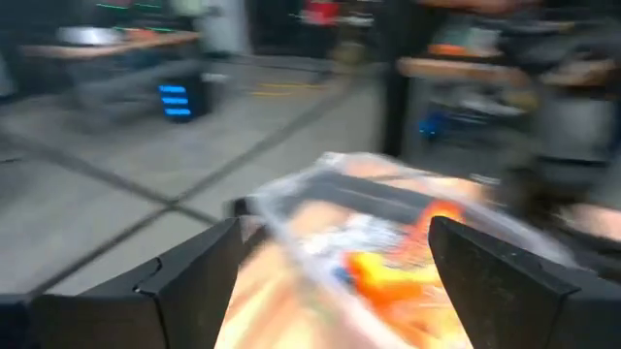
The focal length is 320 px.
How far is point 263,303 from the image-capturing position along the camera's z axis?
40.5 cm

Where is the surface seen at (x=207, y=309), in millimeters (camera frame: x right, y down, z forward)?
(-27, 33, 79)

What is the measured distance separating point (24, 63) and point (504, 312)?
5.246 m

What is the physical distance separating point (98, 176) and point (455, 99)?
293.9cm

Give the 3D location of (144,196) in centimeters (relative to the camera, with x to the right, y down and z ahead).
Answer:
(-120.2, 13.4, 223.2)

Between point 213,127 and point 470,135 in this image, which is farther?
point 213,127

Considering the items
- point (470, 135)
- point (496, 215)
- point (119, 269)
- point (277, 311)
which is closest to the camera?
point (496, 215)

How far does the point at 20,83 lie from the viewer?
12.372ft

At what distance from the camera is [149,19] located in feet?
10.479

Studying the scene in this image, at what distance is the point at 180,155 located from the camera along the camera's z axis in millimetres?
2768

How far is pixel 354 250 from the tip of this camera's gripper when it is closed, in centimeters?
24.5

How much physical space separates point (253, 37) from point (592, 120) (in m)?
5.438

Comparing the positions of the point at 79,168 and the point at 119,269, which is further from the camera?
the point at 79,168

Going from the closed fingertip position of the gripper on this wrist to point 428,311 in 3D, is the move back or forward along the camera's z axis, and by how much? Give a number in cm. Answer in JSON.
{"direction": "forward", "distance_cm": 14.5}

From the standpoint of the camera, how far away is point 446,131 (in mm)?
2496

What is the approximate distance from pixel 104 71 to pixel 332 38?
2.965 metres

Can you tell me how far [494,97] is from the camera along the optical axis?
242.9 cm

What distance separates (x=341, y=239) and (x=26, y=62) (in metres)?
5.057

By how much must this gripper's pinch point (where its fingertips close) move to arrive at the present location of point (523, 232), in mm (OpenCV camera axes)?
(184, 31, 176)

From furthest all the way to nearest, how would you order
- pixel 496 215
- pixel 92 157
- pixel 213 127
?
1. pixel 213 127
2. pixel 92 157
3. pixel 496 215

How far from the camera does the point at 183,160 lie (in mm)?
2693

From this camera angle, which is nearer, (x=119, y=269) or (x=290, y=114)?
(x=119, y=269)

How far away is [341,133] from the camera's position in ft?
9.885

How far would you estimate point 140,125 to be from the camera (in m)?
3.414

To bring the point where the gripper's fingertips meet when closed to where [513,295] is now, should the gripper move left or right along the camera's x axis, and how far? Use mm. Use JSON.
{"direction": "right", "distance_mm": 35}

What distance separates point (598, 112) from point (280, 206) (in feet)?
1.214

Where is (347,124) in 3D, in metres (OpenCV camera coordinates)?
(0.356, -0.534, 3.167)
